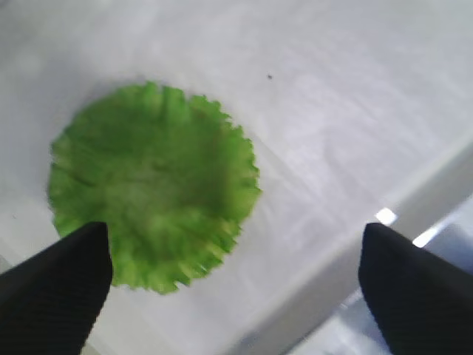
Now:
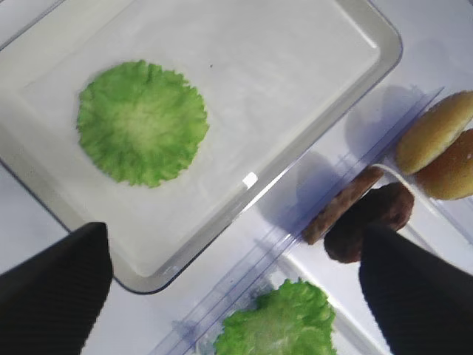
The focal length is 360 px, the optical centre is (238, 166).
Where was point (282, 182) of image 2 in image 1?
hidden
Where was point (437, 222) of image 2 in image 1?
out of view
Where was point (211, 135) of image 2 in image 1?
[265, 196]
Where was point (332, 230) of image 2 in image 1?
out of view
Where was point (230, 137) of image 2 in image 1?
[297, 199]
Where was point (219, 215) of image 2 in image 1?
[279, 322]
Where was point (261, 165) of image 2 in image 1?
[348, 243]
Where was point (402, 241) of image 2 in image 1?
on the gripper
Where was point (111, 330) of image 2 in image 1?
out of view
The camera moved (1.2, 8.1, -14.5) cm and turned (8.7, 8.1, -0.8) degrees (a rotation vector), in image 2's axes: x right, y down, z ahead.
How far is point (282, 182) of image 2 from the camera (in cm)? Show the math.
Same point in image 1: hidden, so can't triangulate
Depth ~ 36.3 cm
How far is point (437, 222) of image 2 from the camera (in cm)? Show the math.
Same point in image 1: out of view, so can't triangulate
Depth ~ 37.7 cm
